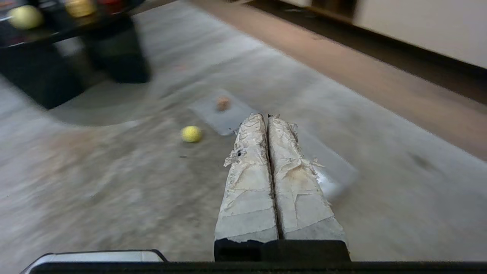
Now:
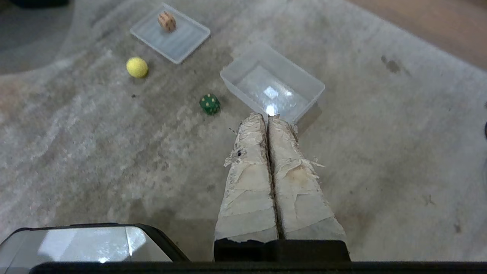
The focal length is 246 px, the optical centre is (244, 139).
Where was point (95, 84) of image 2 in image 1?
[153, 143]
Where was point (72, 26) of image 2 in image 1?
[145, 98]
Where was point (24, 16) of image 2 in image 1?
[113, 87]
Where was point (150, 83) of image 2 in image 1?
[198, 148]
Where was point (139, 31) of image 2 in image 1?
[196, 107]
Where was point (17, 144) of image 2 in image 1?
[76, 183]
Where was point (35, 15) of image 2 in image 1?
[121, 87]
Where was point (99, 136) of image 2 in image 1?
[146, 186]
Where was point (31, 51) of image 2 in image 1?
[110, 112]
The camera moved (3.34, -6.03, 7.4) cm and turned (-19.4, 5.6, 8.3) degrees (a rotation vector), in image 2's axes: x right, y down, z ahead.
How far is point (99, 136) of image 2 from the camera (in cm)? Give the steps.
In image 1: (146, 186)
Lens distortion: small
Without the rotation = (146, 186) rotated by (19.4, -5.6, -8.3) degrees = (121, 118)
Disparity in x = 121 − 99 = 22 px
Pixels from centre = 121 − 244 = -123 px
Depth = (focal length × move right − pixels from centre × move ahead) / disparity = (246 × 3.34 − (-123) × 7.4) / 22 = (821.64 − (-910.2)) / 22 = 1731.84 / 22 = 78.7 cm
